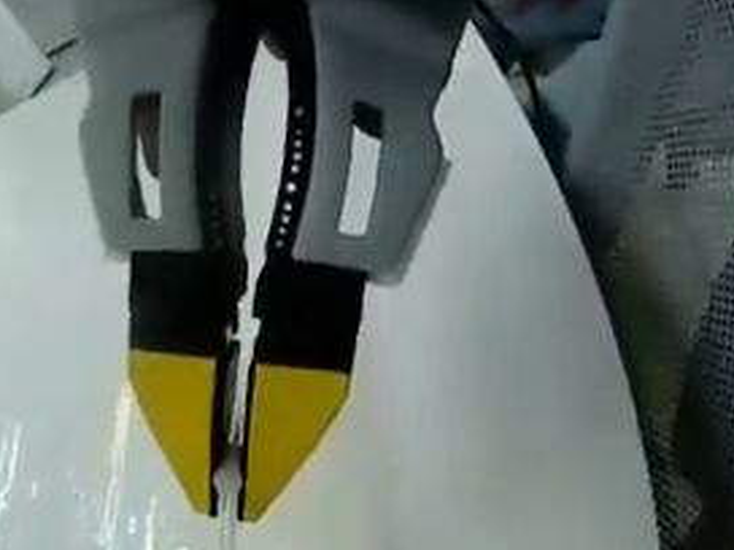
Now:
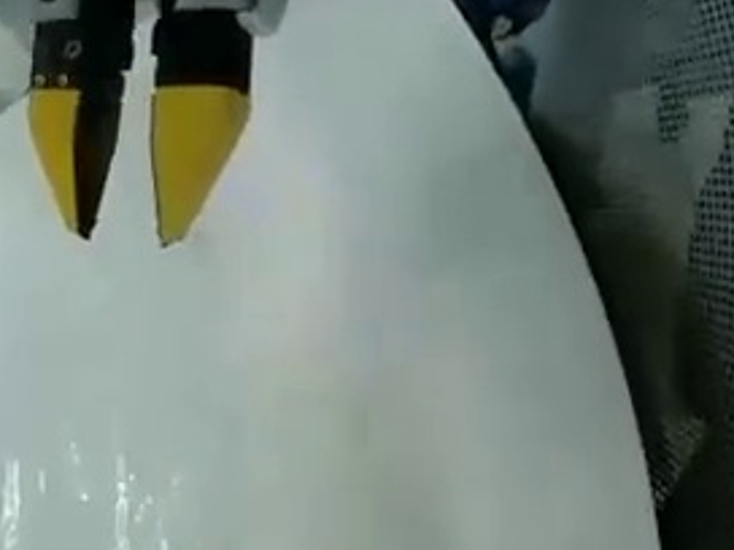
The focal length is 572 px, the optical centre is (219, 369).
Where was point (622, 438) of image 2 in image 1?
[636, 504]
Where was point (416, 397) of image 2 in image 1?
[432, 449]
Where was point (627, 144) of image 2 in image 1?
[657, 206]
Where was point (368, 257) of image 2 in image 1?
[387, 299]
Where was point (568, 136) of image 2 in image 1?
[596, 193]
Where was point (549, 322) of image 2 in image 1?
[570, 382]
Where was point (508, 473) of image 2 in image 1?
[522, 533]
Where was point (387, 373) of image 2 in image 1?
[402, 421]
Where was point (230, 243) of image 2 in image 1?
hidden
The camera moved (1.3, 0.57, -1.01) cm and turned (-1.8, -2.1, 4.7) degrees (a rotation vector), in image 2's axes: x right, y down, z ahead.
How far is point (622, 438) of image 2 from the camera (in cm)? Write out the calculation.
Same point in image 1: (636, 504)
Lens distortion: too large to triangulate
Depth by eye ≈ 15.6 cm
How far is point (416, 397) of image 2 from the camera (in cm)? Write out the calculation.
Same point in image 1: (432, 449)
Lens distortion: too large to triangulate
Depth by eye ≈ 20.8 cm
